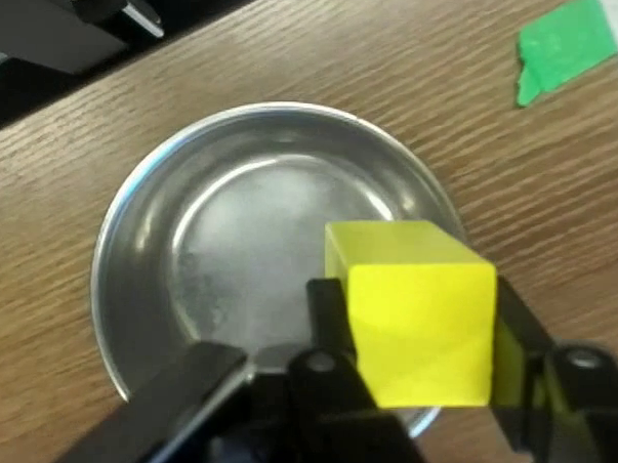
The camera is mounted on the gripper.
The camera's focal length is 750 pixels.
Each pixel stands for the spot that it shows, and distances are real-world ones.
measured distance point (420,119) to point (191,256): 10 cm
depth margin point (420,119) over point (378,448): 17 cm
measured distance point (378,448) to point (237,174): 18 cm
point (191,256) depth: 28 cm
